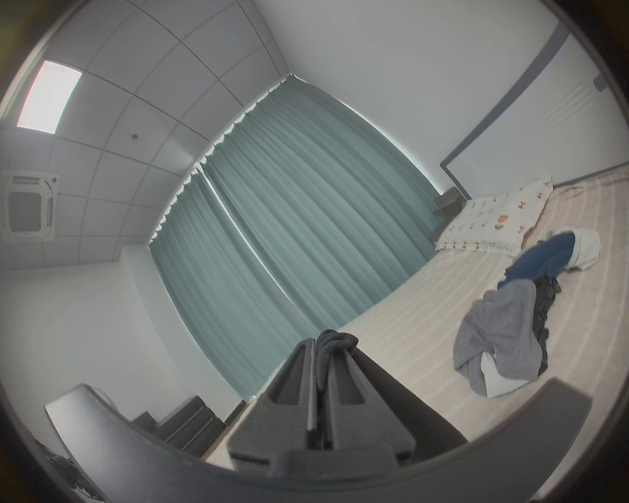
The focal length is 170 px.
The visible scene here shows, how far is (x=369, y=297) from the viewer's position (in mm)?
1425

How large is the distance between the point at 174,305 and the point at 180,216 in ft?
4.18

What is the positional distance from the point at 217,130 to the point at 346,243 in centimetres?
205.5

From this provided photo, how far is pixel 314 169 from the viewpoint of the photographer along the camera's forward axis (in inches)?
58.82

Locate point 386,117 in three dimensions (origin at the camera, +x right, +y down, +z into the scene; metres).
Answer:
(0.594, -1.102, 1.096)

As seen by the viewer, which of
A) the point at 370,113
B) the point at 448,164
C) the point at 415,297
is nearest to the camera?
the point at 415,297

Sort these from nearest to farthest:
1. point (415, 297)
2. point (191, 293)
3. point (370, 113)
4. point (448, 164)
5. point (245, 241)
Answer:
point (415, 297) → point (448, 164) → point (370, 113) → point (245, 241) → point (191, 293)

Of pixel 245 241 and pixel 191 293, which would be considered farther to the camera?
pixel 191 293

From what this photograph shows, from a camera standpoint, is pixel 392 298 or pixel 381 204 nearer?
pixel 392 298

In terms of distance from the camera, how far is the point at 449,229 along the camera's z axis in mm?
884

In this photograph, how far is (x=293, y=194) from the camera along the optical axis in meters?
1.54

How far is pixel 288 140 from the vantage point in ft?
5.06

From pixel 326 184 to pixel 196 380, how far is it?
2747 mm

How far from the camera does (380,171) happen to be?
1373mm

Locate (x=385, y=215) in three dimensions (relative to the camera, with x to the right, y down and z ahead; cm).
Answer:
(62.0, -31.6, 137.9)

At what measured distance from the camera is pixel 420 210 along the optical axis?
4.313ft

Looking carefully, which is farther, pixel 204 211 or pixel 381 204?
pixel 204 211

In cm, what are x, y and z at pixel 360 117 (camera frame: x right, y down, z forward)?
(45.2, -131.4, 135.6)

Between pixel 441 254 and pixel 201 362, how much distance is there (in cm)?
287.6

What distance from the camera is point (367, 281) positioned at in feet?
4.68

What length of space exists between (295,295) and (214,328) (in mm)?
1217

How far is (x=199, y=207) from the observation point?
1812mm

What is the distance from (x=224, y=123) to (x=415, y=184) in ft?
7.39
